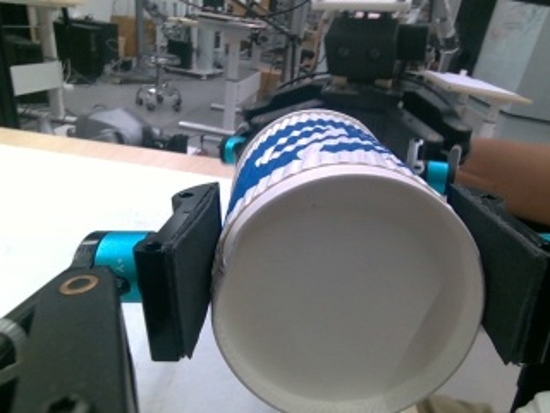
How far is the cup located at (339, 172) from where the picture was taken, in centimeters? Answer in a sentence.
The range from the camera to the cup located at (339, 172) is 6.9 cm.
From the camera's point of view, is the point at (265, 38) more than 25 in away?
Yes
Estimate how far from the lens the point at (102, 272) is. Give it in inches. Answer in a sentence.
The camera sees the point at (102, 272) at a depth of 2.7 in.
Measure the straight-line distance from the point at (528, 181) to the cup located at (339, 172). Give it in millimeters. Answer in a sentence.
The distance from the point at (528, 181) to the cup located at (339, 172) is 307 mm.
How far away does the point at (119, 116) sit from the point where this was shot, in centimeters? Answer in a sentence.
Seen from the camera, the point at (119, 116) lies at a depth of 190.9 cm.
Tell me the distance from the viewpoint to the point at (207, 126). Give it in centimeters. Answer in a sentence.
In this image, the depth of the point at (207, 126) is roughly 282.3 cm.
